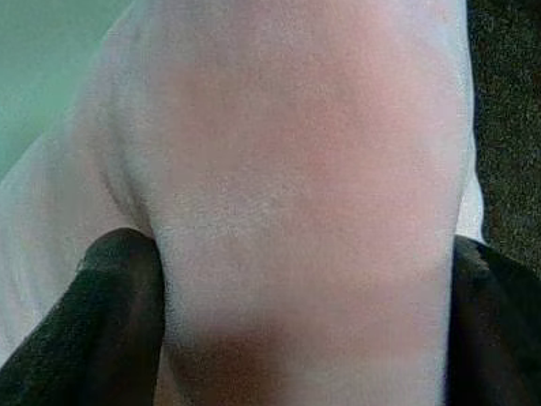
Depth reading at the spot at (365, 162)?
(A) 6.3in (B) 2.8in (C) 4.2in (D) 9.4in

B

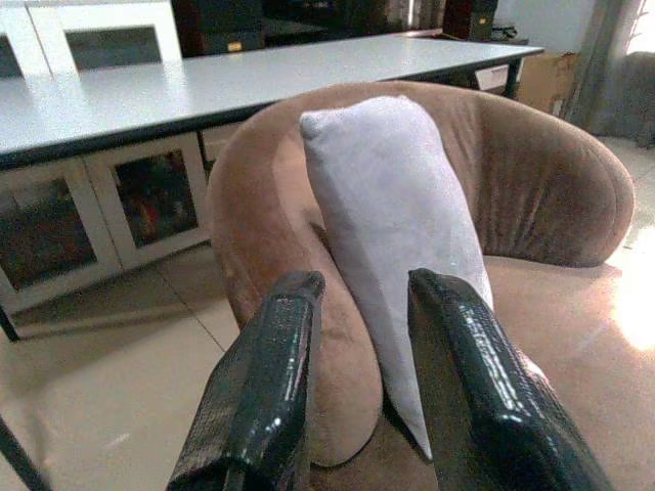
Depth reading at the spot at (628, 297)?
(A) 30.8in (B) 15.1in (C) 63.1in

A

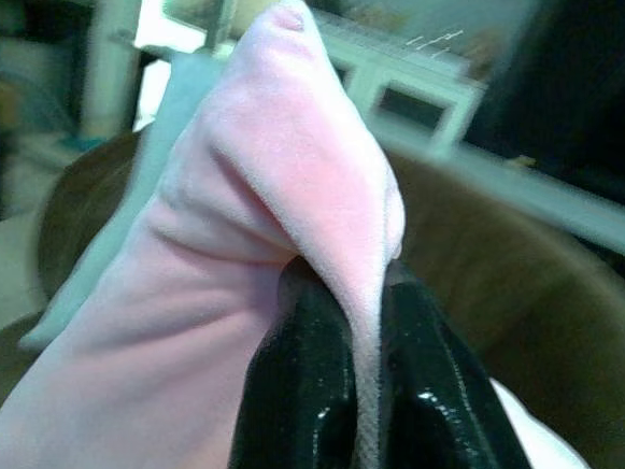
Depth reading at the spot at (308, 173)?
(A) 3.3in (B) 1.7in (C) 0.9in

A

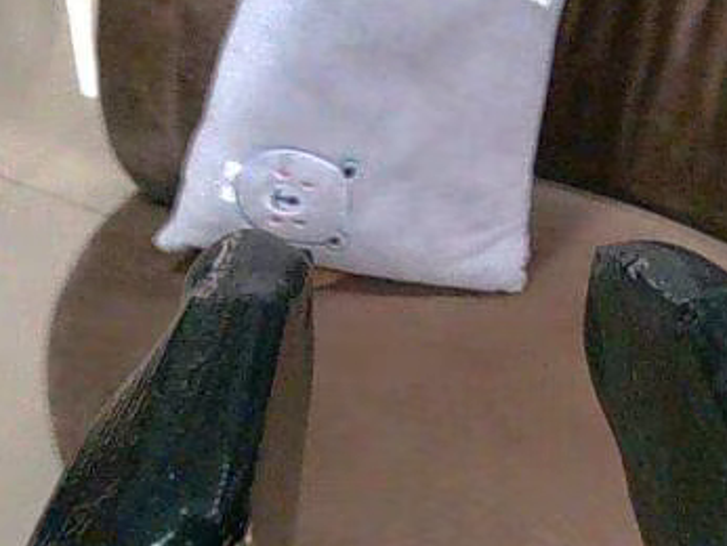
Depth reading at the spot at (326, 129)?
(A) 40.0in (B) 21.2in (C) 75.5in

B

